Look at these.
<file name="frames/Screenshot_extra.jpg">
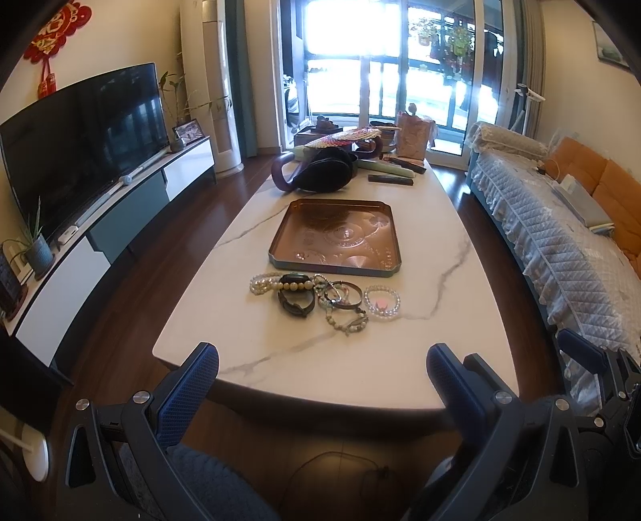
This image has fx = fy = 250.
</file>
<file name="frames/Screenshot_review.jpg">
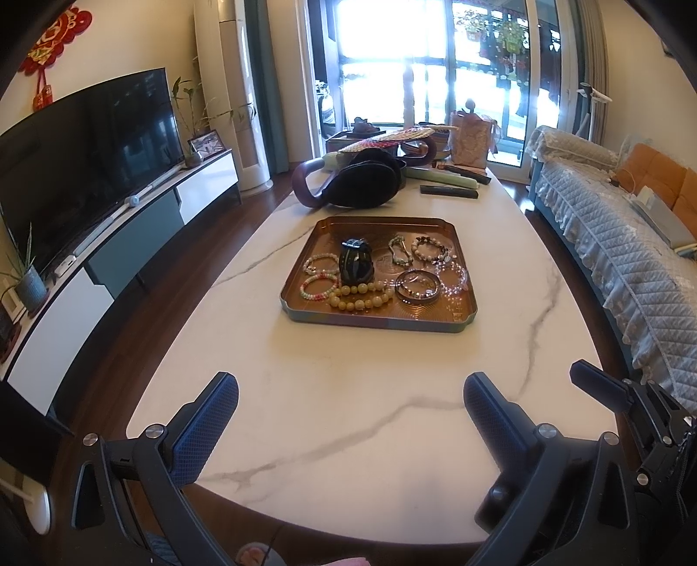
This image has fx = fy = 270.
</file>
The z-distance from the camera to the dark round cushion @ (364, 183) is 487 mm.
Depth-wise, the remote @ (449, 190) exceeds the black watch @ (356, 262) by 257 mm.
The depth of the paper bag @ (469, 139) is 723 mm.
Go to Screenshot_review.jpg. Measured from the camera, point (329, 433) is 229 mm away.
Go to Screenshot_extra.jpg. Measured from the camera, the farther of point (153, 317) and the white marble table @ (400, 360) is point (153, 317).
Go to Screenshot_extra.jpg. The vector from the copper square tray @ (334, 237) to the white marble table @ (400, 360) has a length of 297 mm.
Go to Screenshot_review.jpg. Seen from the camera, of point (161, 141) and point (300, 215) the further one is point (161, 141).
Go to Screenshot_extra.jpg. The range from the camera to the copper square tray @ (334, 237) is 526 mm.
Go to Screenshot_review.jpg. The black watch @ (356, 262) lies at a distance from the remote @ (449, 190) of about 412 mm.
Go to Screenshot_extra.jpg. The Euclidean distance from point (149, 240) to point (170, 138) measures 717 mm.
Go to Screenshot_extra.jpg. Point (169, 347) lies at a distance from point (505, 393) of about 426 mm.
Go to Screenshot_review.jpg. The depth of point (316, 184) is 685 mm.
